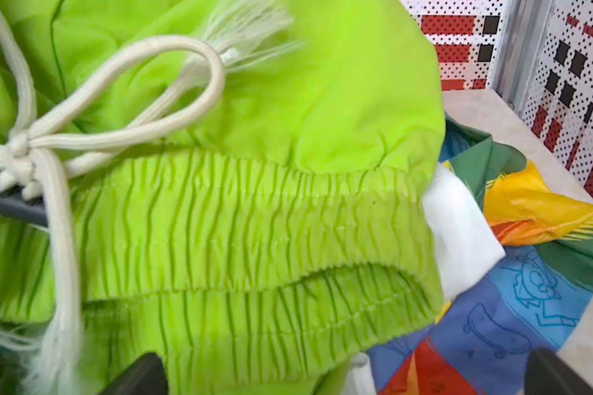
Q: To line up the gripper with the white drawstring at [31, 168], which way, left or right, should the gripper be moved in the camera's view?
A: left
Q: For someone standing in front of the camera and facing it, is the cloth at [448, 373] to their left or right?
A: left
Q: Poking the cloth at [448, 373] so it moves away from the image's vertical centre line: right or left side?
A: left
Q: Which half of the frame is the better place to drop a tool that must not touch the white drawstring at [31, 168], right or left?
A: right
